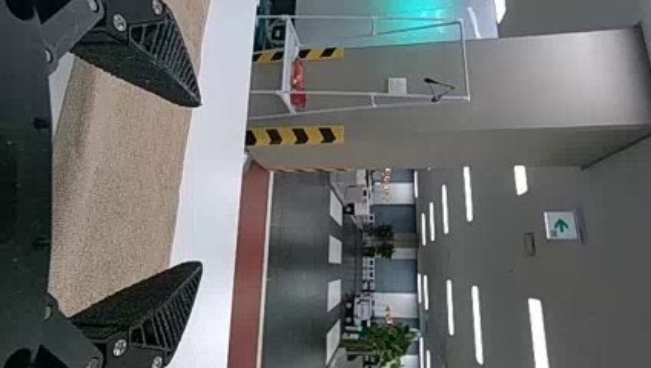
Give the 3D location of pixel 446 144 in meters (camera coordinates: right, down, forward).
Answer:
(0.812, -0.266, 2.341)

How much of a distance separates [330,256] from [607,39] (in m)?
5.396

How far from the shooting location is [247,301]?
8.864ft

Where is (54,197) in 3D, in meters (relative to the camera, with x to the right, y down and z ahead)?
(-0.198, 0.010, 0.237)

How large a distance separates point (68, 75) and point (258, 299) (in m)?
2.871

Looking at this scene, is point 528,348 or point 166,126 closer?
point 166,126

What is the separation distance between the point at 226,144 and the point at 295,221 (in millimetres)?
3613

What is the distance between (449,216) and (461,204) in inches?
46.90

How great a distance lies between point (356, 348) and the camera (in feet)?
25.156

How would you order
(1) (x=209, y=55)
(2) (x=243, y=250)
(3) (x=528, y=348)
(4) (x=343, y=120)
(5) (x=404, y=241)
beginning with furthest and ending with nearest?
(5) (x=404, y=241) → (3) (x=528, y=348) → (2) (x=243, y=250) → (4) (x=343, y=120) → (1) (x=209, y=55)

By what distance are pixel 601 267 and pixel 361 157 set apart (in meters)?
1.977

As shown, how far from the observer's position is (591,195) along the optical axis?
8.461ft

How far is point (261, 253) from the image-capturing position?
9.739ft

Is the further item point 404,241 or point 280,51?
point 404,241

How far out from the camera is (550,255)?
10.526 feet

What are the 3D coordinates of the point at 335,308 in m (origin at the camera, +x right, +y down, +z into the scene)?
(0.106, 2.689, 7.071)

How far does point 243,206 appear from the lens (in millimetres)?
2629

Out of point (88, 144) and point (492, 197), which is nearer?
point (88, 144)

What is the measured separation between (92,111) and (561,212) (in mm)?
3257

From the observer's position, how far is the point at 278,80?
7.840ft

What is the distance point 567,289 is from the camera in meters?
2.926

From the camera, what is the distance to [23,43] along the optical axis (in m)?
0.098

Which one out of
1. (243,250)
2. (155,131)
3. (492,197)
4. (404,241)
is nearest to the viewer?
(155,131)
